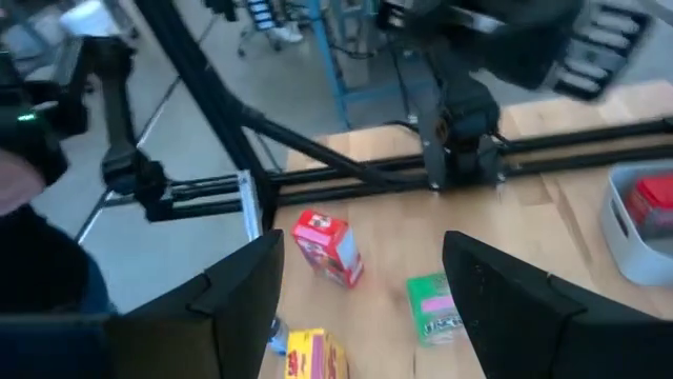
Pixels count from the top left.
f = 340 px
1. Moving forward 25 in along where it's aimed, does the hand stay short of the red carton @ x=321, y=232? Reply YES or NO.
NO
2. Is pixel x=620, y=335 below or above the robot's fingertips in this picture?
below
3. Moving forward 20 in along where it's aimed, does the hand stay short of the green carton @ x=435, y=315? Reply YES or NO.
NO
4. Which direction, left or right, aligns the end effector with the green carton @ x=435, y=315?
right
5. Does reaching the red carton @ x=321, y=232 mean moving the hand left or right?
left
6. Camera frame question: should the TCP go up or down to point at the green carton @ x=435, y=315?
down
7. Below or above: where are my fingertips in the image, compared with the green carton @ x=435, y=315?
above
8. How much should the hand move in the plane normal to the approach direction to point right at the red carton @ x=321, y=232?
1.1 in to the left, 6.1 in down
